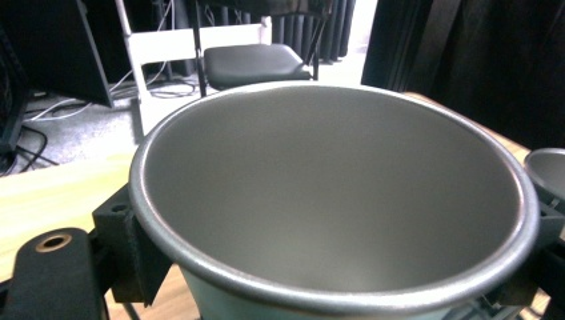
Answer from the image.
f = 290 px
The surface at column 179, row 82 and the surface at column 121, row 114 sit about 0.46 m from each other.
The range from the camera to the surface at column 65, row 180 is 0.29 m.
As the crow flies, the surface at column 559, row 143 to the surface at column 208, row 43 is 1.58 m.
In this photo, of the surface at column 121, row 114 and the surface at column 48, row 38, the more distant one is the surface at column 121, row 114.
